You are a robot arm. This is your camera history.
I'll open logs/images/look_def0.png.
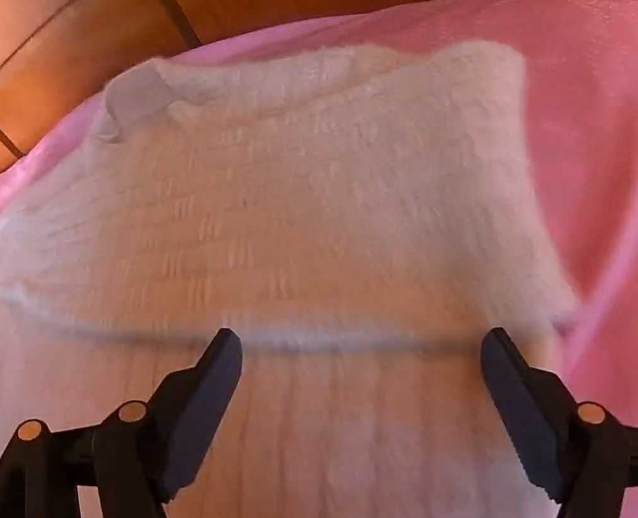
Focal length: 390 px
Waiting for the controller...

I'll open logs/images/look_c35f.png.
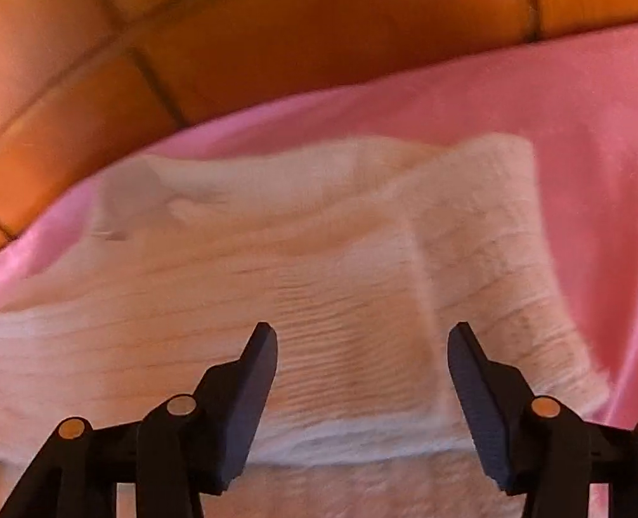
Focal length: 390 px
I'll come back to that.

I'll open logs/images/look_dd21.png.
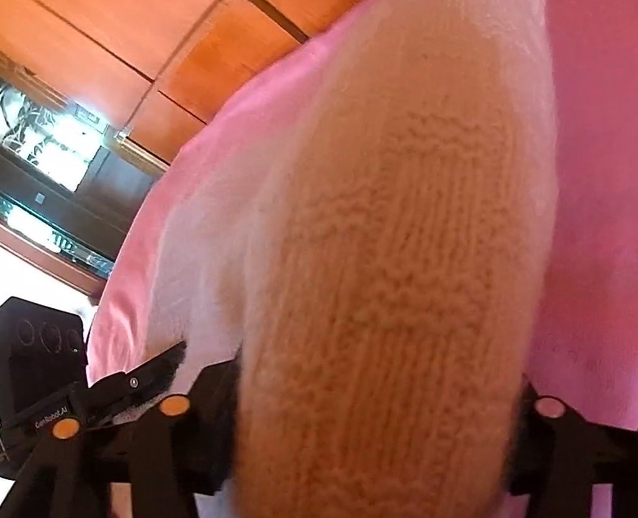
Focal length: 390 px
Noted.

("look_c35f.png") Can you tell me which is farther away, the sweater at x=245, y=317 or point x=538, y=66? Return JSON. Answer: {"result": "point x=538, y=66"}
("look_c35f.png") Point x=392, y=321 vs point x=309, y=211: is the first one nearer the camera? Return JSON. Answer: {"result": true}
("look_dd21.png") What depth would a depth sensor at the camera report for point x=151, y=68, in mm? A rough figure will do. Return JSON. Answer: {"result_mm": 640}
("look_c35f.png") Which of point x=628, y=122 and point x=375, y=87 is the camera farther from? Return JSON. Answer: {"result": "point x=375, y=87"}
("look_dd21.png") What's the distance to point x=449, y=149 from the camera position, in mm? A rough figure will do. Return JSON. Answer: {"result_mm": 84}
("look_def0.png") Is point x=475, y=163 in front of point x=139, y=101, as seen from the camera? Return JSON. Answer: {"result": true}
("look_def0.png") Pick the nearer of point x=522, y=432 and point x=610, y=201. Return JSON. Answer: {"result": "point x=522, y=432"}
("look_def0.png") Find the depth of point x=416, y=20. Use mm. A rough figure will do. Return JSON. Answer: {"result_mm": 246}
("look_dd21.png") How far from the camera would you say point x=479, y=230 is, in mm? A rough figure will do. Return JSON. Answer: {"result_mm": 79}
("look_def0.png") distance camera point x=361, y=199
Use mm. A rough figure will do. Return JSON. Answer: {"result_mm": 161}
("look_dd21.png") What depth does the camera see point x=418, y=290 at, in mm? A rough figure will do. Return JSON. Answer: {"result_mm": 77}
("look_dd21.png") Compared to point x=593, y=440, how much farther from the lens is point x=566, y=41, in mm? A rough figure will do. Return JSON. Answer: {"result_mm": 84}
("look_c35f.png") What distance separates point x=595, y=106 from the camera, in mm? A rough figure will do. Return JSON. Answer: {"result_mm": 200}
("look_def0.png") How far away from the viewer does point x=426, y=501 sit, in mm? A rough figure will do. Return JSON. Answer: {"result_mm": 97}
